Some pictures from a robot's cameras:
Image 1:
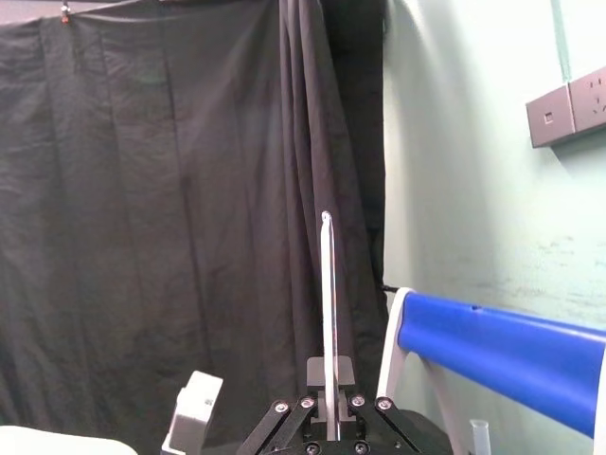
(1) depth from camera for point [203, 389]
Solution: That's 10.6 inches.
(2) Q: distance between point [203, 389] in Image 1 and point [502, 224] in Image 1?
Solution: Somewhere around 30.3 inches.
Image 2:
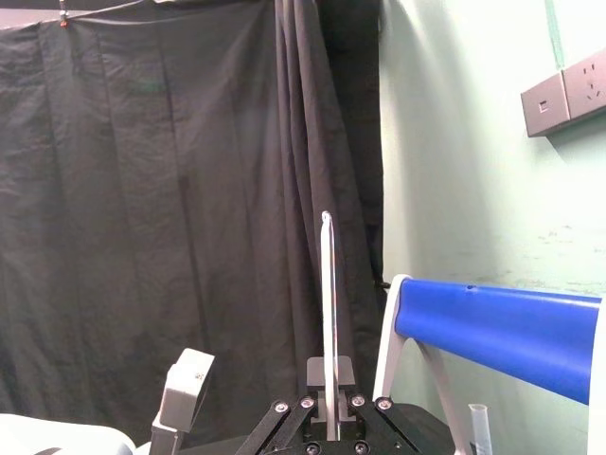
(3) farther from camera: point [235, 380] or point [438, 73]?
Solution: Point [235, 380] is more distant.
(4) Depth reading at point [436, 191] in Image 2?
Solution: The camera is 41.4 inches from point [436, 191] in Image 2.
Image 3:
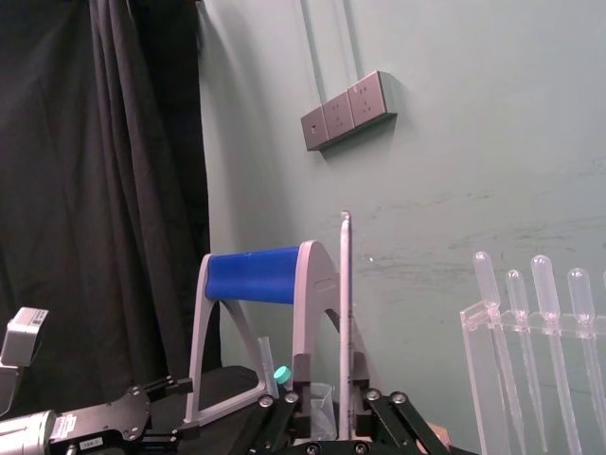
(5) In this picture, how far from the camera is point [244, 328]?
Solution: 26.5 inches from the camera.
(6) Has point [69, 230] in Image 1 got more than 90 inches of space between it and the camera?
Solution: No
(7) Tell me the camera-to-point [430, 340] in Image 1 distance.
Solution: Looks like 16.8 inches.
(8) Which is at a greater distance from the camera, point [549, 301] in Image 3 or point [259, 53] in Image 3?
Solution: Point [259, 53] in Image 3.
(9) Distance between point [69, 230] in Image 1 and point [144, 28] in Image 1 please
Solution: Approximately 26.4 inches.
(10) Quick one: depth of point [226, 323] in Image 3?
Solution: That's 56.1 inches.
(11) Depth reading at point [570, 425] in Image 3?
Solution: Approximately 12.0 inches.
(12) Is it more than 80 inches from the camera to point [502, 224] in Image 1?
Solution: No
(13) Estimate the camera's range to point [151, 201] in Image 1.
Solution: It's about 45.1 inches away.
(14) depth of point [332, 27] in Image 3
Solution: Roughly 33.7 inches from the viewpoint.
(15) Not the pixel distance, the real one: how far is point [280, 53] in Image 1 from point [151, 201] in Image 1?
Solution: I'd say 23.3 inches.
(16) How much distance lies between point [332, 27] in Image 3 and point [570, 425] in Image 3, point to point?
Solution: They're about 33.6 inches apart.
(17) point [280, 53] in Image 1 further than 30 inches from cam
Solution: Yes
